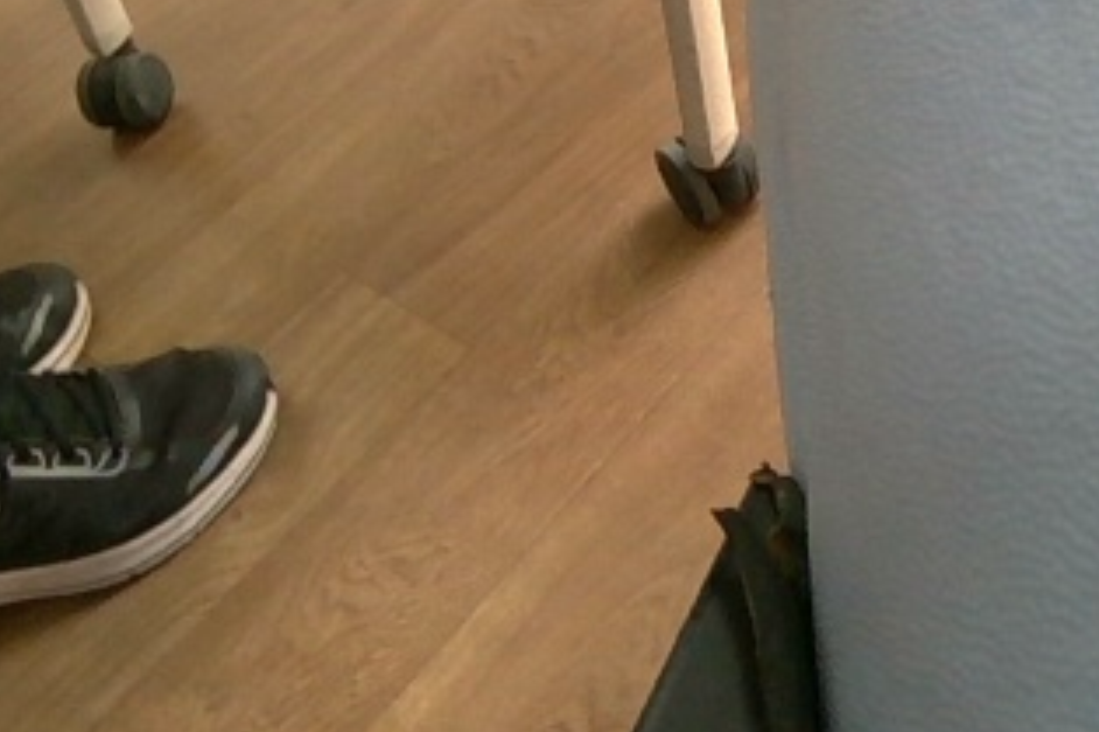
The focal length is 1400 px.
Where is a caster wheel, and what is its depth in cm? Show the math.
Pixel: (127, 89)
Opposite edges: (78, 89), (173, 89)
Span in pixels = 173 - 78 = 95 px
Actual span ≈ 5.6 cm
Distance = focal length × actual span / span in pixels = 1400 × 5.6 / 95 = 82.5 cm
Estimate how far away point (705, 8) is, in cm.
63.6
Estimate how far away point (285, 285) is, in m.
0.793
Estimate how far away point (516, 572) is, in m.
0.637
